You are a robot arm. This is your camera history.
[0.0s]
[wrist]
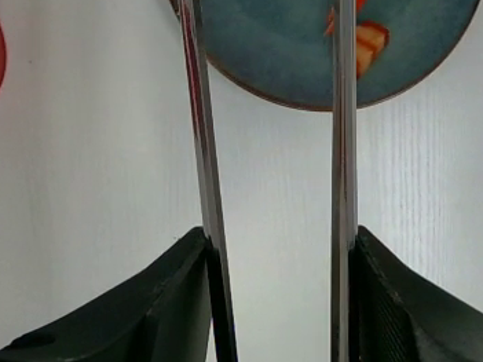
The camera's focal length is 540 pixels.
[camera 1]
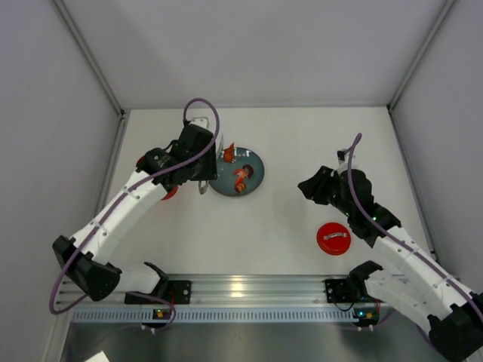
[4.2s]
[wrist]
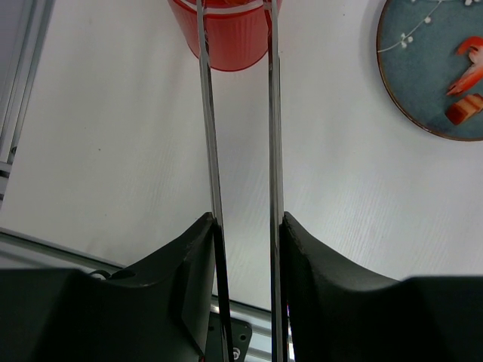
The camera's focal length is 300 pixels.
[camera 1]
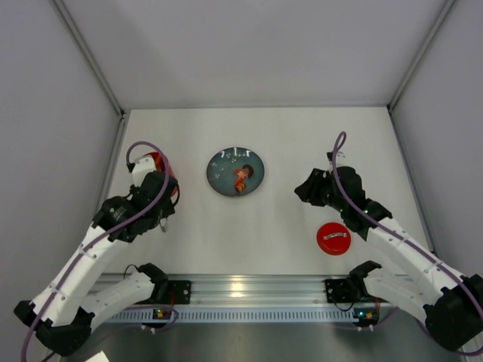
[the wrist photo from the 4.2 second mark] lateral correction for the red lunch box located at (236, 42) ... Left
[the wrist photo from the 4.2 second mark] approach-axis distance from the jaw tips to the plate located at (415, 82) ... 8.7 inches
